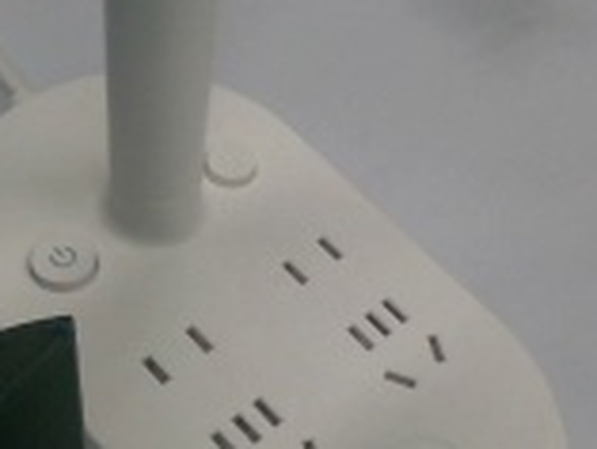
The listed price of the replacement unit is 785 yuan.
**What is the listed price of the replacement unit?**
The listed price of the replacement unit is 785 yuan.

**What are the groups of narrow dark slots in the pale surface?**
Electrical power sockets

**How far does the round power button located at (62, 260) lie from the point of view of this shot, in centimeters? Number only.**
19.9

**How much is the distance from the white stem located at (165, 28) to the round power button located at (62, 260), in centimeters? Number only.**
6.8

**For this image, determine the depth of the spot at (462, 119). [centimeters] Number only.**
29.9

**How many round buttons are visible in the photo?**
There are two round buttons visible.

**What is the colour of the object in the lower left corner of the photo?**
Dark green

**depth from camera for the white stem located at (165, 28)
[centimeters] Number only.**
15.9

